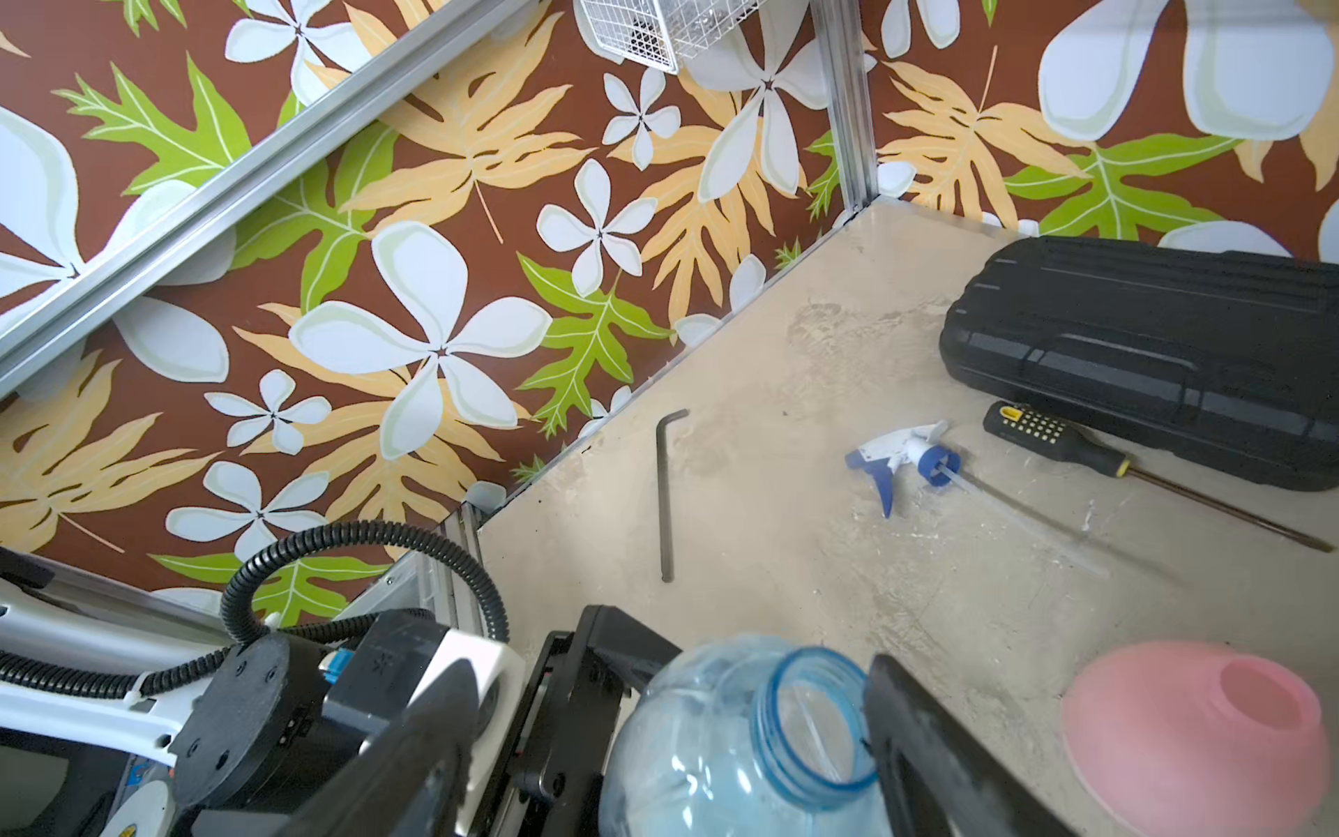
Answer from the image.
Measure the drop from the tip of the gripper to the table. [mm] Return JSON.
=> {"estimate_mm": 316}
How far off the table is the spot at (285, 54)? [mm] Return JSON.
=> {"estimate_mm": 444}
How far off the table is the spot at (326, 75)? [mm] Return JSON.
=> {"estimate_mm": 421}
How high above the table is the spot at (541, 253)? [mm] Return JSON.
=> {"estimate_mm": 201}
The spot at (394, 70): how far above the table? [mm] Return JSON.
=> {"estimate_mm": 399}
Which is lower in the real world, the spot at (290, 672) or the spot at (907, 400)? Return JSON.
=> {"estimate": "spot at (907, 400)"}
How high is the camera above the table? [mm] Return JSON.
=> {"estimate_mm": 412}
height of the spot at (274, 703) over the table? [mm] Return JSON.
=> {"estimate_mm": 291}
